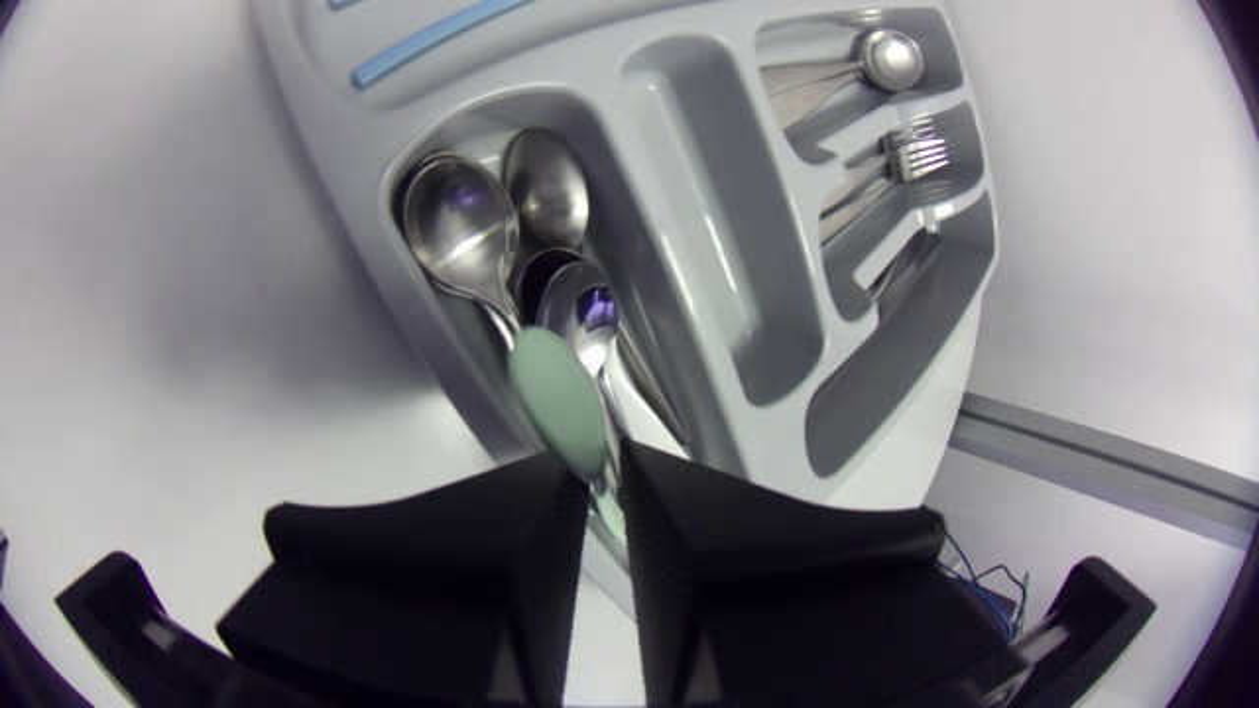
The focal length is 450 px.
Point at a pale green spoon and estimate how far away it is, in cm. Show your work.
Pixel: (557, 402)
Opposite edges: (552, 452), (604, 419)
Apparent size = √((604 − 552)² + (452 − 419)²) = 62 px
Physical size ≈ 1.2 cm
Distance = focal length × physical size ÷ apparent size = 450 × 1.2 ÷ 62 = 8.7 cm
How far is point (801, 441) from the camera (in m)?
0.161
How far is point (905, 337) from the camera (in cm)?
22.3
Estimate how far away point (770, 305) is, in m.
0.165
